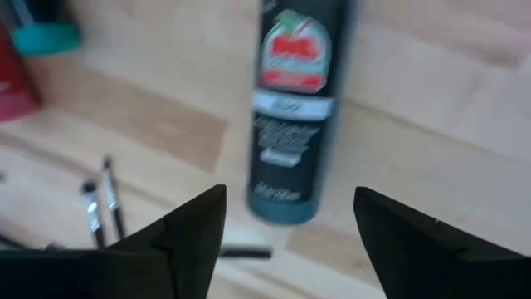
> how far left or right do the fingers have to go to be in line with the black paint bottle at (294,108)
Tell me briefly.
For the black paint bottle at (294,108): 3 mm right.
